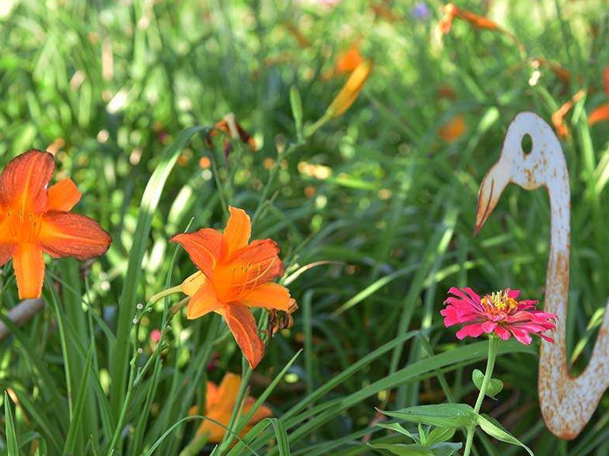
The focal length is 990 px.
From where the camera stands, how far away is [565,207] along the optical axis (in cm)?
103

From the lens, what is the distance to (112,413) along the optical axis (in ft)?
3.45

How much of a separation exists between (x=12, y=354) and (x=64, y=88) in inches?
35.5

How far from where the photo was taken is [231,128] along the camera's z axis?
114cm

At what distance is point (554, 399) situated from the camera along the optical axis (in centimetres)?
101

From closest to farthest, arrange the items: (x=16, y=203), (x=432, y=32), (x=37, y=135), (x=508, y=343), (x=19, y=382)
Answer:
(x=16, y=203) < (x=508, y=343) < (x=19, y=382) < (x=37, y=135) < (x=432, y=32)

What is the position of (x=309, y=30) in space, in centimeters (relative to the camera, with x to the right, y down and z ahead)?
(2, -62, 313)

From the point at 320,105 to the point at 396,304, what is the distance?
3.37 ft

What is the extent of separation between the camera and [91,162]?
1.98 meters

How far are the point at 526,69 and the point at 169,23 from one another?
1467mm

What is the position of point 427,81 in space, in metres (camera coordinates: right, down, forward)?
(0.30, -0.35, 2.40)

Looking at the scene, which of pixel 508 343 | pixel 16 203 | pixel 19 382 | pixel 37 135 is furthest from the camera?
pixel 37 135

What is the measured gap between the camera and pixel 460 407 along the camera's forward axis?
0.78m

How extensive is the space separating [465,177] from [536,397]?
58 cm

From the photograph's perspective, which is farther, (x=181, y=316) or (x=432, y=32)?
(x=432, y=32)

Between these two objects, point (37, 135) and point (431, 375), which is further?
point (37, 135)

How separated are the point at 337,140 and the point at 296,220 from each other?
56 cm

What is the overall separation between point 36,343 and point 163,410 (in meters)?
0.26

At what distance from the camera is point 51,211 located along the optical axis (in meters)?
0.87

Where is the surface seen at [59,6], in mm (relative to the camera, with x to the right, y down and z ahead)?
(-592, -536, 2391)

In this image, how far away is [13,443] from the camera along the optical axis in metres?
0.84

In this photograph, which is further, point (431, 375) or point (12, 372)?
point (12, 372)

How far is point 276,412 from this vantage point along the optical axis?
56.5 inches
